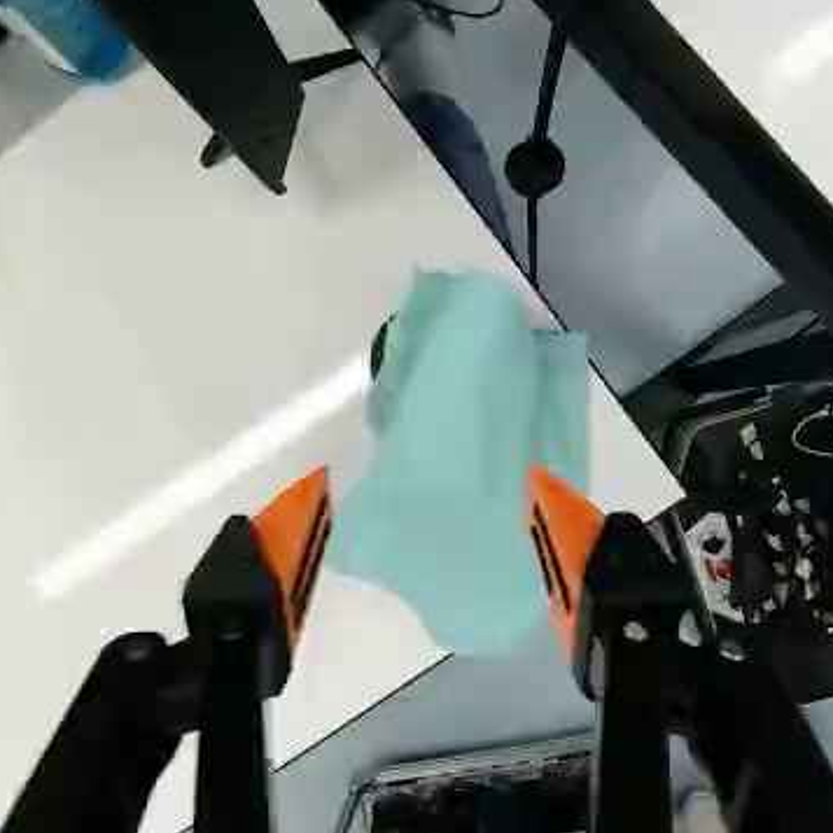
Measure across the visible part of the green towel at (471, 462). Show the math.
Actual size ≈ 23.8 cm
Endpoints: (424, 623), (519, 301)
Apparent size = √((519 − 424)² + (623 − 301)²) = 336 px
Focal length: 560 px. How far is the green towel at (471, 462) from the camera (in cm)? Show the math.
Depth = focal length × actual size / apparent size = 560 × 23.8 / 336 = 39.7 cm
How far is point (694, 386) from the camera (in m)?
1.068
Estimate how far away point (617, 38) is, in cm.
36.2
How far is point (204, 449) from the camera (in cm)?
44.0
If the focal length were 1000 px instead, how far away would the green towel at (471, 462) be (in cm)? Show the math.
Depth = focal length × actual size / apparent size = 1000 × 23.8 / 336 = 70.8 cm
